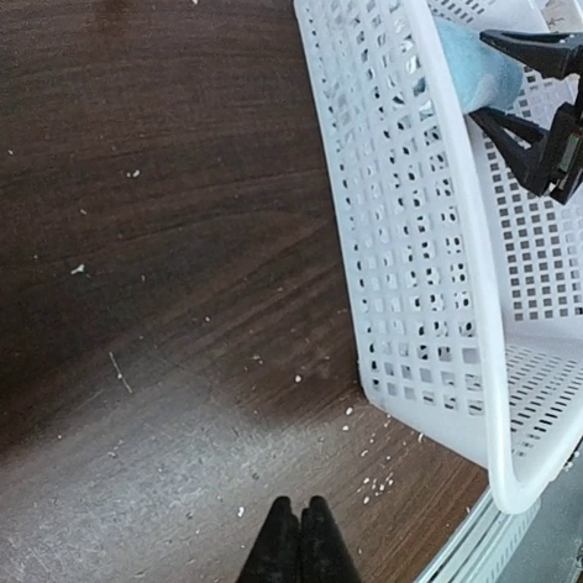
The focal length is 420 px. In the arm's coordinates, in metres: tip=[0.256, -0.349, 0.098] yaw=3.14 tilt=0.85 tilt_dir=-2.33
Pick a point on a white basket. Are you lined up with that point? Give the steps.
White basket: at (481, 295)
Where the gripper would land, going straight down: (170, 448)
Offset right in the image ≈ 0.073 m
Offset up in the image ≈ 0.060 m
Image right, in the arm's axes = (cos(yaw), sin(yaw)) = (cos(3.14), sin(3.14)) = (-1.000, 0.002)
Image up, in the arm's axes = (-sin(yaw), cos(yaw)) = (-0.002, -1.000)
Move = offset right × image right + offset up × image up = 0.073 × (-1.000, 0.002) + 0.060 × (-0.002, -1.000) = (-0.073, -0.060) m
Target = tip + move = (0.256, -0.349) + (-0.073, -0.060) = (0.183, -0.409) m
Length of the move = √((-0.073)² + (-0.060)²) = 0.094 m
Lined up (within 0.02 m)? 0.094 ≥ 0.02, so no
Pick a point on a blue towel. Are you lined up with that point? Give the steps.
Blue towel: at (487, 77)
Where the gripper would land, going straight down: (170, 448)
Offset right in the image ≈ 0.187 m
Offset up in the image ≈ 0.238 m
Image right, in the arm's axes = (cos(yaw), sin(yaw)) = (cos(3.14), sin(3.14)) = (-1.000, 0.002)
Image up, in the arm's axes = (-sin(yaw), cos(yaw)) = (-0.002, -1.000)
Move = offset right × image right + offset up × image up = 0.187 × (-1.000, 0.002) + 0.238 × (-0.002, -1.000) = (-0.187, -0.238) m
Target = tip + move = (0.256, -0.349) + (-0.187, -0.238) = (0.069, -0.587) m
Length of the move = √((-0.187)² + (-0.238)²) = 0.303 m
Lined up (within 0.02 m)? 0.303 ≥ 0.02, so no
